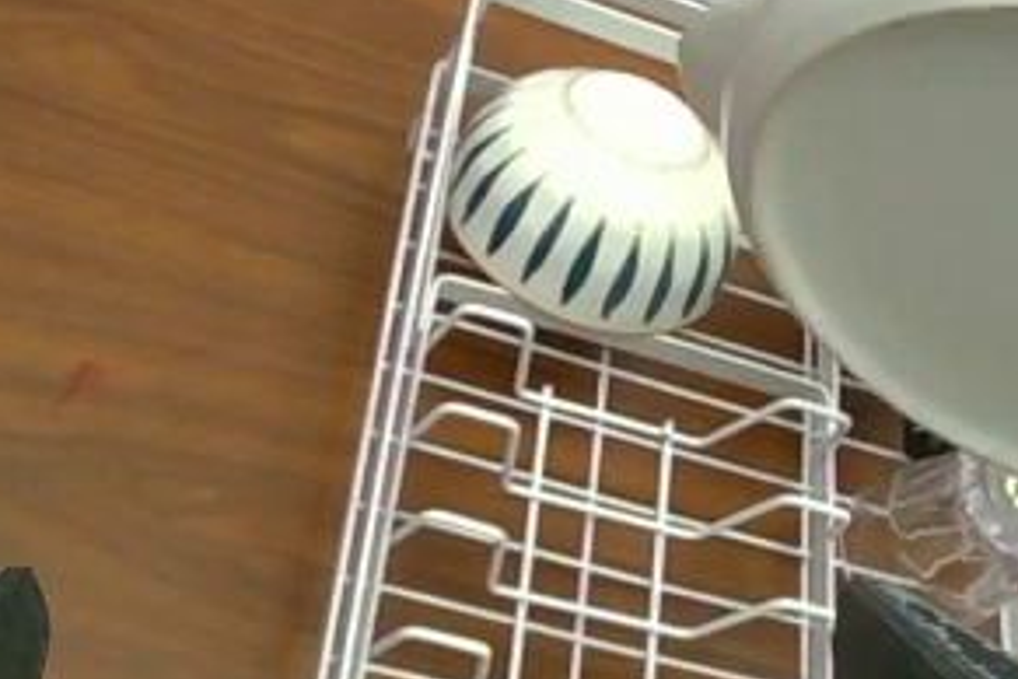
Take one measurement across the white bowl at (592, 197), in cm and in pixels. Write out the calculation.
Real size ≈ 9.3 cm
Edges: (568, 325), (624, 75)
Size in the image = √((624 - 568)² + (325 - 75)²) = 256 px
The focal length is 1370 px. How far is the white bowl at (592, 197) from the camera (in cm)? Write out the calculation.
Depth = focal length · real size / size in the image = 1370 · 9.3 / 256 = 49.8 cm
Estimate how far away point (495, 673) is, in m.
0.485
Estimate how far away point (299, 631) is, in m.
0.471
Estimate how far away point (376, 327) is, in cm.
53.6
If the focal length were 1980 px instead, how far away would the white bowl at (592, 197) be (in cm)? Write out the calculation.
Depth = focal length · real size / size in the image = 1980 · 9.3 / 256 = 71.9 cm
